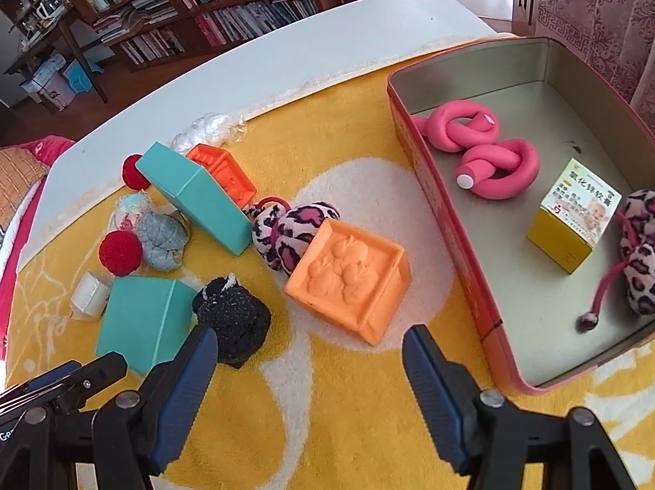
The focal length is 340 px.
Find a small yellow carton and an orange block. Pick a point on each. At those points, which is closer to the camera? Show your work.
Small yellow carton: at (576, 210), depth: about 15.8 cm
Orange block: at (350, 278), depth: about 18.6 cm
Depths: 15.8 < 18.6
Closer: small yellow carton
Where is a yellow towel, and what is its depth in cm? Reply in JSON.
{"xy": [308, 473], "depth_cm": 18.8}
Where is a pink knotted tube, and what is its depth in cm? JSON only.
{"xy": [517, 157], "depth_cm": 21.0}
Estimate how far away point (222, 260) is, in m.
0.284
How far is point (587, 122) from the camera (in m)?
0.214
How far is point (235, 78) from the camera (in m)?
0.418
